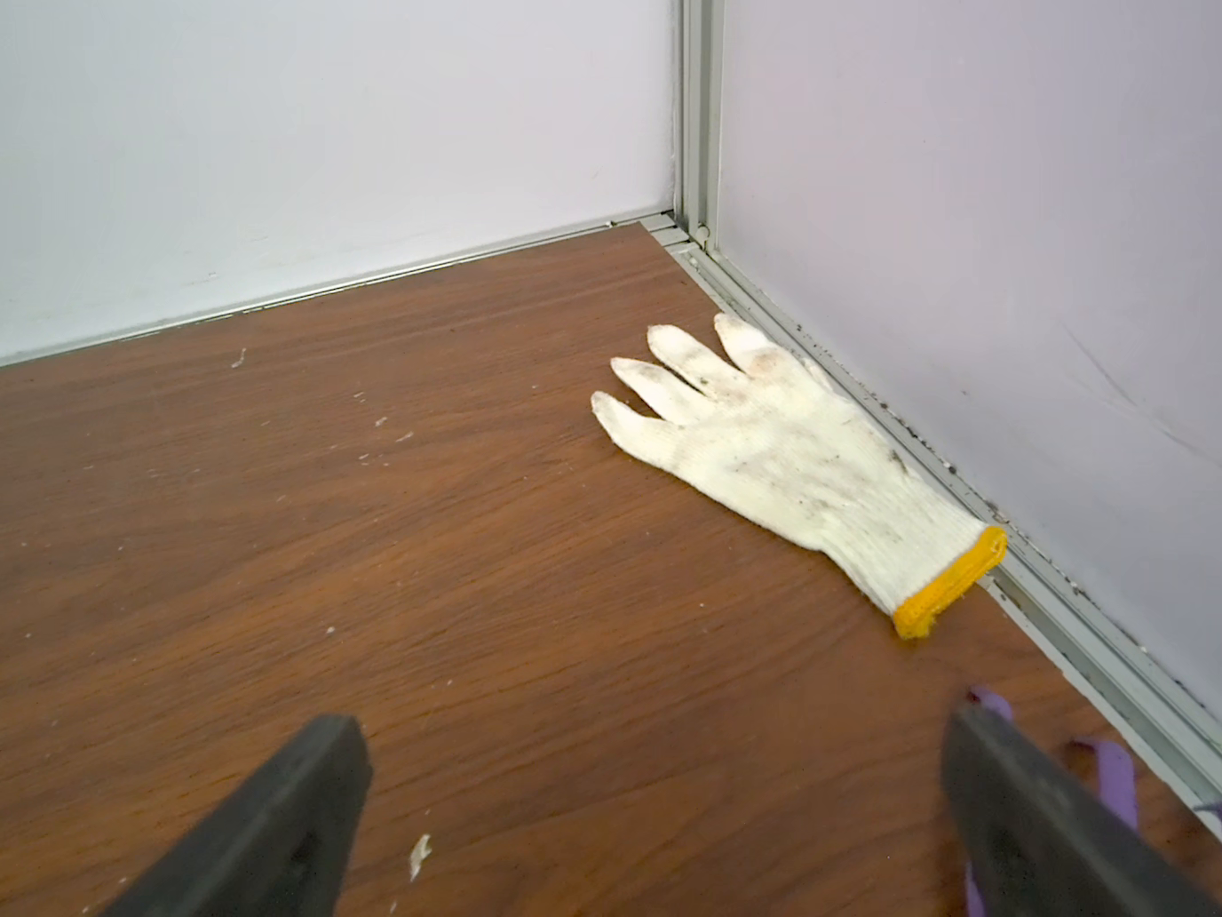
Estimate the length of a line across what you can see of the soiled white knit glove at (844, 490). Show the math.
True size ~ 19.4 cm
Opposite edges: (653, 363), (978, 580)
Size in pixels = sqrt((978 - 653)**2 + (580 - 363)**2) = 391 px
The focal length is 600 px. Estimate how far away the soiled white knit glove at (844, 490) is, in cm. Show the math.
Depth = focal length * true size / size in pixels = 600 * 19.4 / 391 = 29.8 cm
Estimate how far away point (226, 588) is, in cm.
26.6
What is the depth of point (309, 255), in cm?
45.1
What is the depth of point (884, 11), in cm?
34.0
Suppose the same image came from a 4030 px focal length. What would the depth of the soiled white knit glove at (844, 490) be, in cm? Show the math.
Depth = focal length * true size / size in pixels = 4030 * 19.4 / 391 = 200.0 cm
